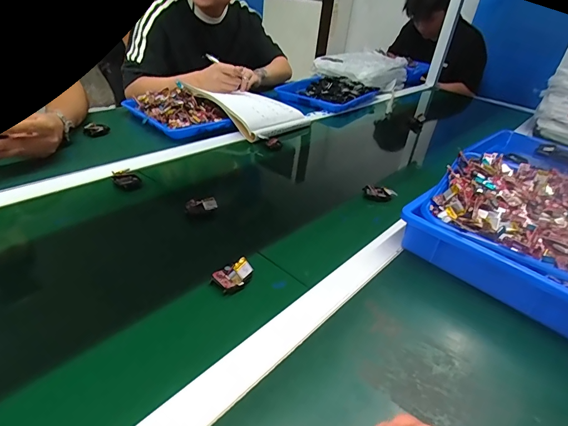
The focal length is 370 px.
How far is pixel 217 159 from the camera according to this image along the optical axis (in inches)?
53.71

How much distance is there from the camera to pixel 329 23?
2.113 meters

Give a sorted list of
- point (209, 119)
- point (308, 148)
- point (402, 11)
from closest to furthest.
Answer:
point (209, 119), point (402, 11), point (308, 148)

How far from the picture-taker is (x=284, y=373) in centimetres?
34.3

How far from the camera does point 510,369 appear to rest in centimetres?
38.6

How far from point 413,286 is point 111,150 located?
1.967 feet

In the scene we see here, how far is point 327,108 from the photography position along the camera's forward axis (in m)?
1.063

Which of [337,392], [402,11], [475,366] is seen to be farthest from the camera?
[402,11]

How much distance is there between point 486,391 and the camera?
35.7cm

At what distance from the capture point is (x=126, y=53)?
1066 mm

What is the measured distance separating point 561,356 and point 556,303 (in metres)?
0.057

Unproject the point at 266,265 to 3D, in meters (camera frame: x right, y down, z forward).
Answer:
(-0.022, 0.068, 0.472)

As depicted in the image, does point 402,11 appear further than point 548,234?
Yes

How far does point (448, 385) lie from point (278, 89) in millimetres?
1001

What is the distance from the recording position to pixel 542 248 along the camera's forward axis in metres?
0.440

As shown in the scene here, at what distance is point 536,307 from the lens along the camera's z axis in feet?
1.403

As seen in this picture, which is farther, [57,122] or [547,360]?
[57,122]

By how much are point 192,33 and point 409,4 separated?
104.3cm

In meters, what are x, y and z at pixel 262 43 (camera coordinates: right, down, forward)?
(-0.072, -0.578, 1.247)

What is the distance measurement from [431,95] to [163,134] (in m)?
1.243

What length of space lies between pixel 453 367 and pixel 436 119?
5.734 ft

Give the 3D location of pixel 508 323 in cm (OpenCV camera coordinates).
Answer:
(27.1, 13.4, 44.1)
